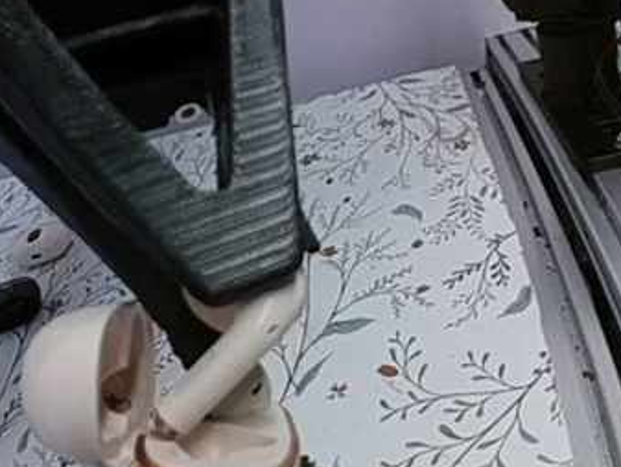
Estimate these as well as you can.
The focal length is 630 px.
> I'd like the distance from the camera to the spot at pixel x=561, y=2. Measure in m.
0.378
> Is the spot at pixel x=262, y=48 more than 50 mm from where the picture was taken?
Yes
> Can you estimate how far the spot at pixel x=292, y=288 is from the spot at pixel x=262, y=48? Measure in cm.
3.9
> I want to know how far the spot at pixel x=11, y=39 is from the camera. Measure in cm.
8.6
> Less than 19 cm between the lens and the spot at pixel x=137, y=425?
Yes
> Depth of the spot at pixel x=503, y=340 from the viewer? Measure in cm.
29.1
